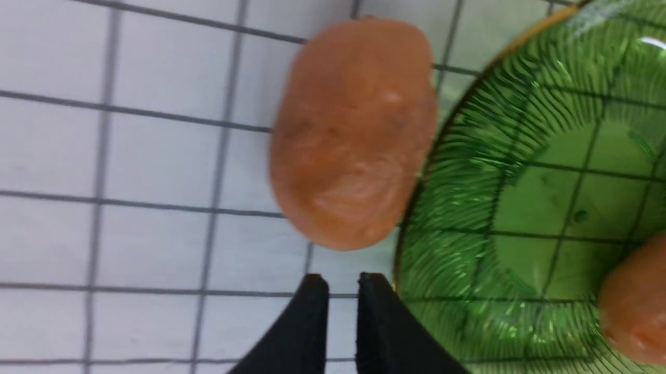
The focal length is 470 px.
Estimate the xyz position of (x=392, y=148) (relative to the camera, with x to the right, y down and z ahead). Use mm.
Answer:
(20, -16, 163)

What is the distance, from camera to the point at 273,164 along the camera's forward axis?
0.610ft

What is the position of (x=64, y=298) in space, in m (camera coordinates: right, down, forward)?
(-0.118, 0.046, 0.206)

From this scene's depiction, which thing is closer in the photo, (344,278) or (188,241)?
(188,241)

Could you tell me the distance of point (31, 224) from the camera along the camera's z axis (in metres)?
0.20

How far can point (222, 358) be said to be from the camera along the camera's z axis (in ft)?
0.76

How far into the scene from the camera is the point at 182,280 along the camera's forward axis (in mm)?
217

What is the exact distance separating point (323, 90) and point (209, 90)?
0.06 m

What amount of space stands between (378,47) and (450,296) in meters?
0.14

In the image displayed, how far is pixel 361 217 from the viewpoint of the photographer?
0.575 feet

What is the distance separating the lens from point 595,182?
0.25m

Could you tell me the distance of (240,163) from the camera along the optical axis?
0.685 ft

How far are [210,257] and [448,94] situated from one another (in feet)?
0.44

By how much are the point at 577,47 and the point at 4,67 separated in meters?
0.25

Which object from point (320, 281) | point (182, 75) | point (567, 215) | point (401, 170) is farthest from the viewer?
point (567, 215)

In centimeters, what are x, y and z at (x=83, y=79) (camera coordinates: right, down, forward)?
(-9.9, -4.5, 18.5)

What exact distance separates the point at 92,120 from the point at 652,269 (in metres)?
0.28

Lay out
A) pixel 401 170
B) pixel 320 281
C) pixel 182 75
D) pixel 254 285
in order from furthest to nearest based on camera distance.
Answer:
pixel 254 285 → pixel 182 75 → pixel 401 170 → pixel 320 281

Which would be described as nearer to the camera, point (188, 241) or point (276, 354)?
point (276, 354)

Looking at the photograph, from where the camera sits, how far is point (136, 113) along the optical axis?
7.61 inches

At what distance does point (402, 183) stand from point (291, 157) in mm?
43

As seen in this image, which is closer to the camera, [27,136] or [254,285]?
[27,136]

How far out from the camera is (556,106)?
0.773ft
